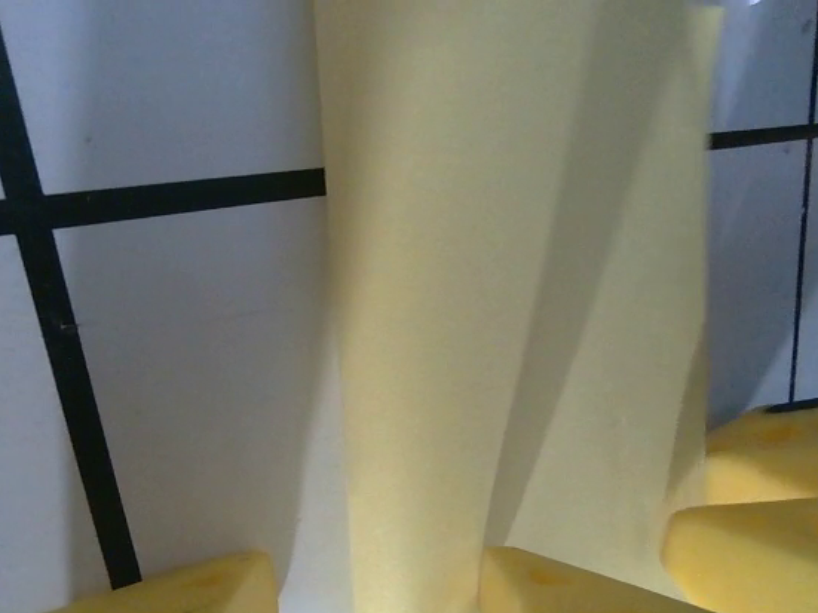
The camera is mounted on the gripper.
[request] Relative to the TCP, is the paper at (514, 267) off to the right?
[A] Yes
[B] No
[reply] [A]
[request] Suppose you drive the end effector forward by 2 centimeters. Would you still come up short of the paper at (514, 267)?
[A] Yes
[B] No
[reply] [A]
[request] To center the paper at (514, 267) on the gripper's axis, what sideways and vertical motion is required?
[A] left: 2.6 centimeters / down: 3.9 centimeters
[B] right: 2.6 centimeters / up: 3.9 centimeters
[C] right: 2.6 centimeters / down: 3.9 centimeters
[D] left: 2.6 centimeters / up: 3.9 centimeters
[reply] [B]
